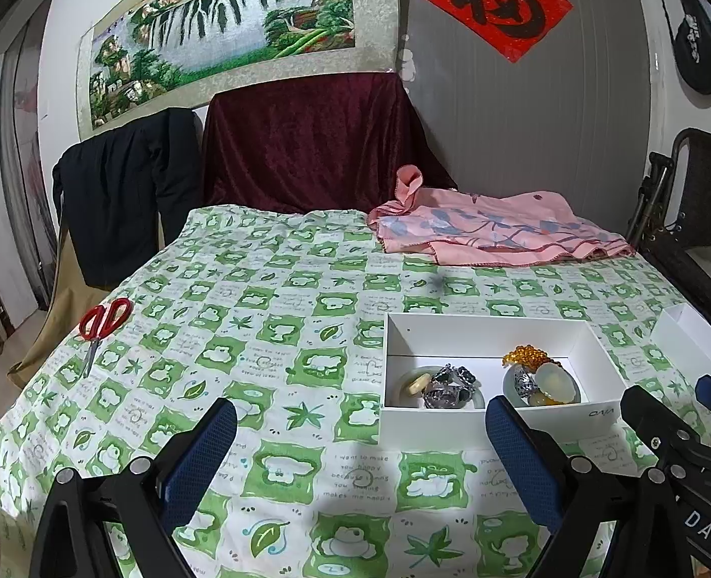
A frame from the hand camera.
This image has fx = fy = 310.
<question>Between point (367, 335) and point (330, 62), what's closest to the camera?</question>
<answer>point (367, 335)</answer>
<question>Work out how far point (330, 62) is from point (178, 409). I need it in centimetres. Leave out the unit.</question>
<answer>75.2</answer>
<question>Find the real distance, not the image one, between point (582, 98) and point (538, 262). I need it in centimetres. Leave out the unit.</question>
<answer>59.7</answer>
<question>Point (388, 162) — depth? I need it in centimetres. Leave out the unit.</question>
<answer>54.3</answer>
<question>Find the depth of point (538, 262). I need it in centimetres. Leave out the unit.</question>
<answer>39.9</answer>
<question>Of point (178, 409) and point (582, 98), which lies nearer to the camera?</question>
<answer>point (178, 409)</answer>
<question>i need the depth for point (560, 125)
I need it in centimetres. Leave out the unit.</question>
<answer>59.8</answer>
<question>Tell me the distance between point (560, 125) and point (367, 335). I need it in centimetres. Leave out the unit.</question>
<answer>77.6</answer>
